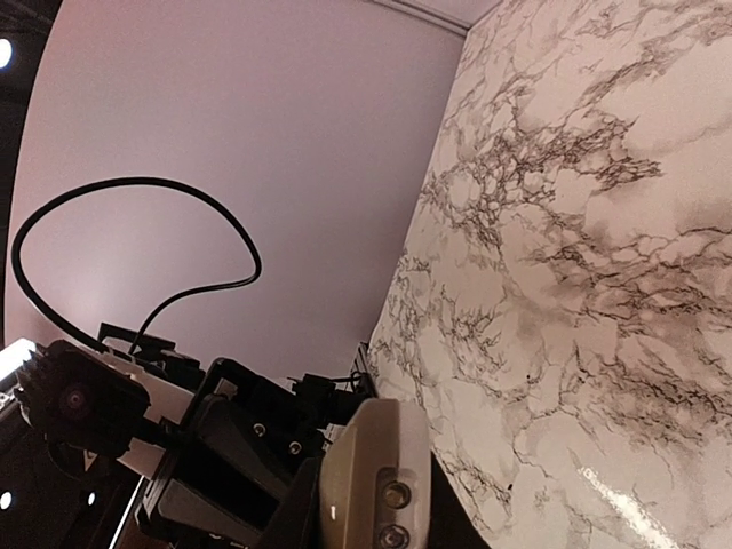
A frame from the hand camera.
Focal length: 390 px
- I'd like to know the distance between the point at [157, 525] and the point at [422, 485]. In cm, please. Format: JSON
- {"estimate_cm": 14.5}
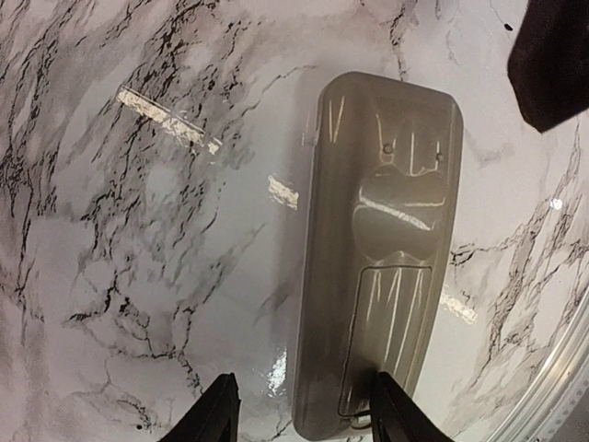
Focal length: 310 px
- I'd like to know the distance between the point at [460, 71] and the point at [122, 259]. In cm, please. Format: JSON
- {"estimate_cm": 14.4}
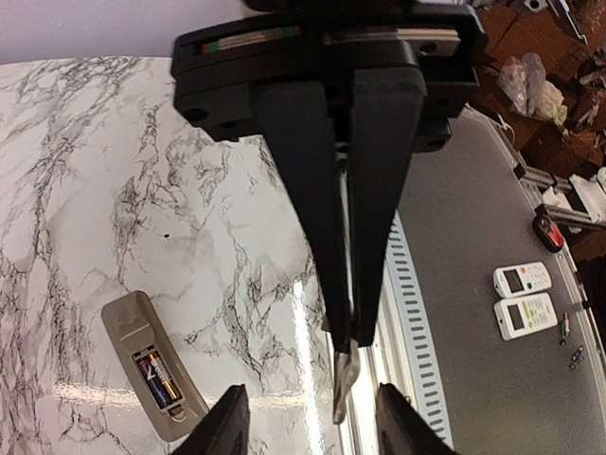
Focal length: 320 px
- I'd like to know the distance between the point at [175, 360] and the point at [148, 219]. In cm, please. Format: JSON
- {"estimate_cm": 15.7}
